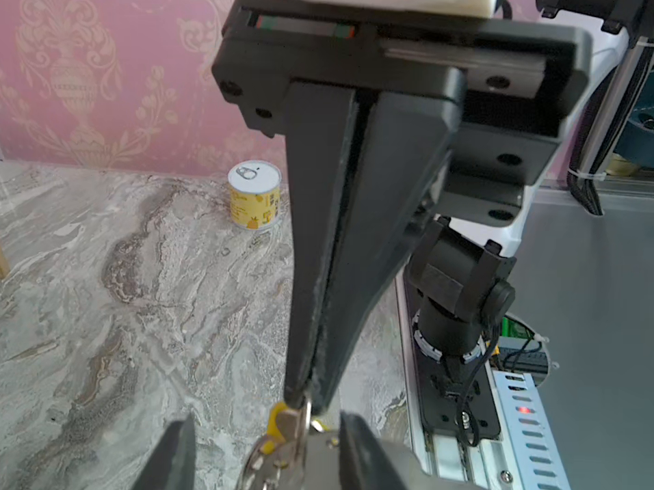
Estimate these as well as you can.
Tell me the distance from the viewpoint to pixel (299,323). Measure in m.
Approx. 0.122 m.
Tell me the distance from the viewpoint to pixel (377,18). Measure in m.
Approx. 0.125 m.
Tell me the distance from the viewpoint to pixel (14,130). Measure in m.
Approx. 0.750 m.
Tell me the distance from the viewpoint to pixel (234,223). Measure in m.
Approx. 0.657 m.
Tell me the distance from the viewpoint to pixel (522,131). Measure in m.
Approx. 0.135 m.
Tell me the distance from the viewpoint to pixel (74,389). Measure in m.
Approx. 0.463 m.
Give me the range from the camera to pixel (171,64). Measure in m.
Approx. 0.673 m.
